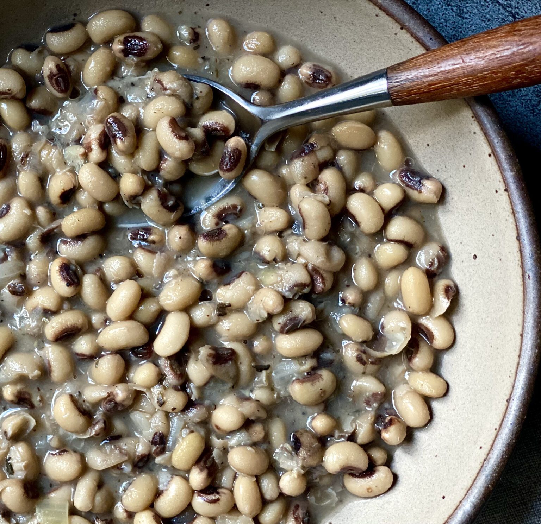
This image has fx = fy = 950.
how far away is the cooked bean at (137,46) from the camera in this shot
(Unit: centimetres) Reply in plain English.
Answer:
From the viewpoint of this photo, the cooked bean at (137,46) is 22.2 cm away.
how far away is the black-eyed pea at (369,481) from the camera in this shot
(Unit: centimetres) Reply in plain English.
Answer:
From the viewpoint of this photo, the black-eyed pea at (369,481) is 22.3 cm away.
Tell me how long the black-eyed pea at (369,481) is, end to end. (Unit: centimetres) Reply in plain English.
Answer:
The overall length of the black-eyed pea at (369,481) works out to 1.2 cm.
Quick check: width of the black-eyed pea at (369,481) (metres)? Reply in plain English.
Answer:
A grasp on the black-eyed pea at (369,481) requires a jaw opening of about 0.006 m.
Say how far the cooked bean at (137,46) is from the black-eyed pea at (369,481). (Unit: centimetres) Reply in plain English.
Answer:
As the crow flies, the cooked bean at (137,46) to the black-eyed pea at (369,481) is 11.6 cm.
